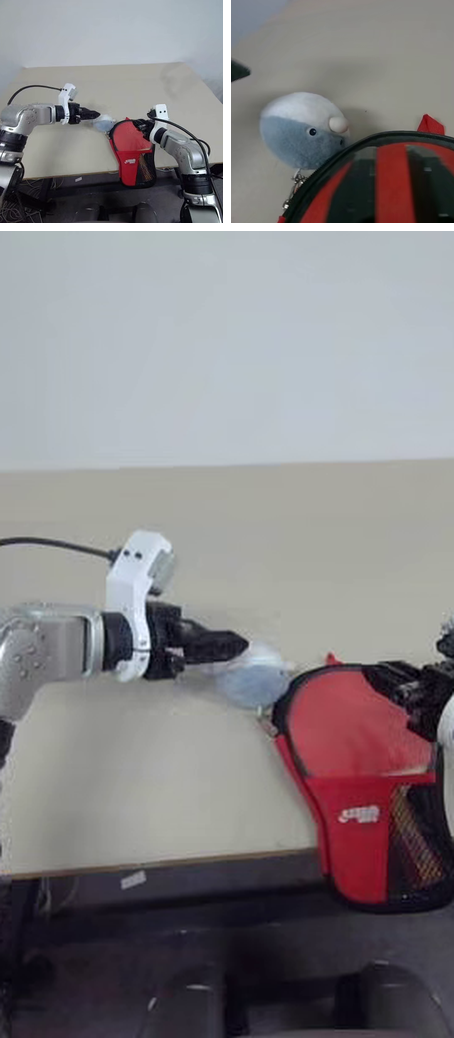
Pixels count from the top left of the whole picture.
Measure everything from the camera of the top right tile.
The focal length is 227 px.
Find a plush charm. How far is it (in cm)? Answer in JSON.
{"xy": [301, 130], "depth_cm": 17.5}
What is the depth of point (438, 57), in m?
0.262
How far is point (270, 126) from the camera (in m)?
0.178
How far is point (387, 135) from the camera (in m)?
0.184
